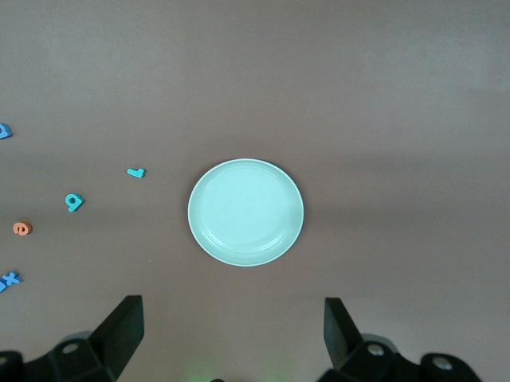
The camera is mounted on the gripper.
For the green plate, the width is 0.199m.
